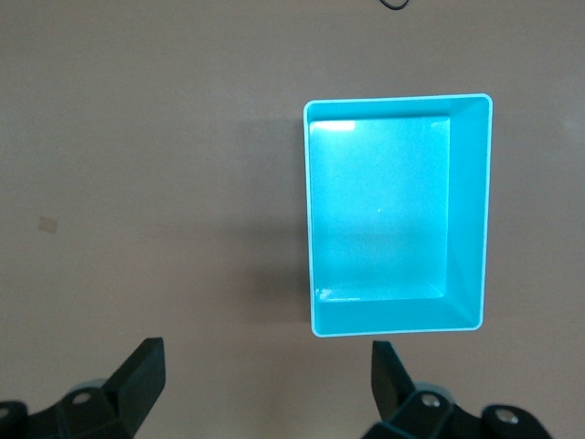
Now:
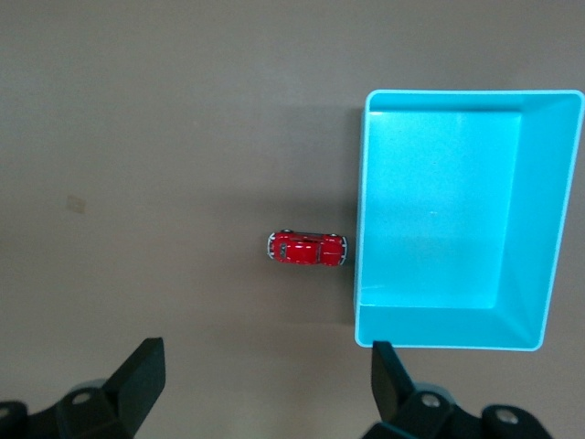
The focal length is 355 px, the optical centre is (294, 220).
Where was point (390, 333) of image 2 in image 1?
[349, 324]
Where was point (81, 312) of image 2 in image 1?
[56, 328]
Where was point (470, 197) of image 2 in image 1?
[412, 194]
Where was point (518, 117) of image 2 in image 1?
[447, 120]
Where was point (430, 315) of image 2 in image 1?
[386, 307]
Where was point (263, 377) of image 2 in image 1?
[235, 379]
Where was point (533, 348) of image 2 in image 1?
[475, 327]
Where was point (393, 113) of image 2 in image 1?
[335, 123]
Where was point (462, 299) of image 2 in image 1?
[415, 290]
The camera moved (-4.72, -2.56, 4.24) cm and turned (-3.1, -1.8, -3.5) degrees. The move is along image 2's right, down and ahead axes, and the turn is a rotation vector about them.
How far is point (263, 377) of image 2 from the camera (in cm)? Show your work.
Match in image 1: (235, 379)
Lens distortion: small
Corrected for the turn = (235, 379) rotated by (3.1, 1.8, 3.5) degrees = (239, 352)
Disparity in y = 352 - 377 = -25 px
Pixels from centre = 352 - 220 = 132 px
Depth = (focal length * move down - pixels from centre * move ahead) / disparity = (355 * (-2.56) - 132 * 4.24) / (-25) = (-908.8 - 559.68) / (-25) = -1468.48 / (-25) = 58.7 cm
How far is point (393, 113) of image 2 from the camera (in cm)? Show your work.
Match in image 1: (335, 123)
Lens distortion: small
Corrected for the turn = (335, 123) rotated by (3.1, 1.8, 3.5) degrees = (354, 105)
Disparity in x = 354 - 393 = -39 px
Pixels from centre = 354 - 294 = 60 px
Depth = (focal length * move right - pixels from centre * move ahead) / disparity = (355 * (-4.72) - 60 * 4.24) / (-39) = (-1675.6 - 254.4) / (-39) = -1930 / (-39) = 49.5 cm
